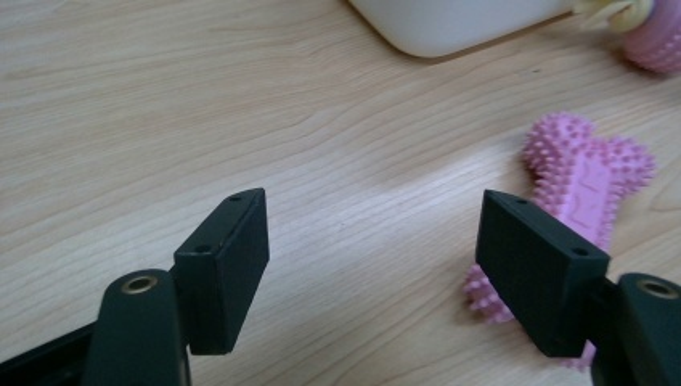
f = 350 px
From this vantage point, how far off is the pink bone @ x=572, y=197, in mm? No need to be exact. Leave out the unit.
149

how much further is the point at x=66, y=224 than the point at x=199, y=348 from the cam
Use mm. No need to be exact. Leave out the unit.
86

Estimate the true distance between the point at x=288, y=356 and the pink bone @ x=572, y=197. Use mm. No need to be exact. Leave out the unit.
137

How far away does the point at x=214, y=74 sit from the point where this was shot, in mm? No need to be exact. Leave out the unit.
209

